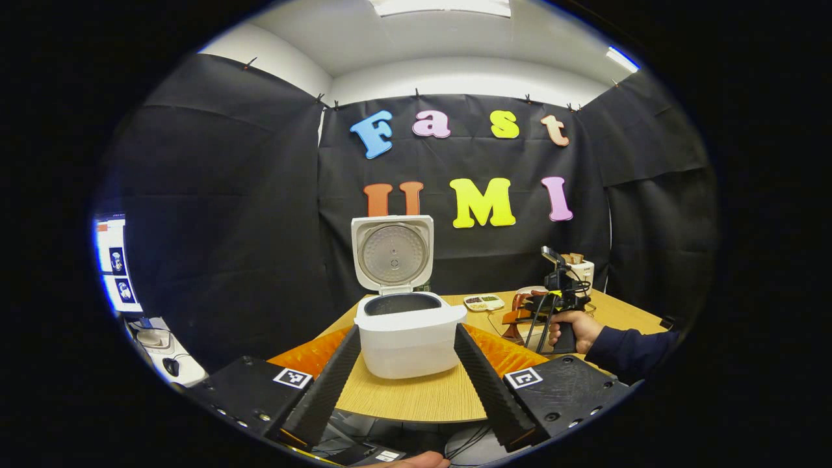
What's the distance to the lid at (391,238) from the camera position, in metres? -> 0.548 m.
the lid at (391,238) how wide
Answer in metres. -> 0.216 m.
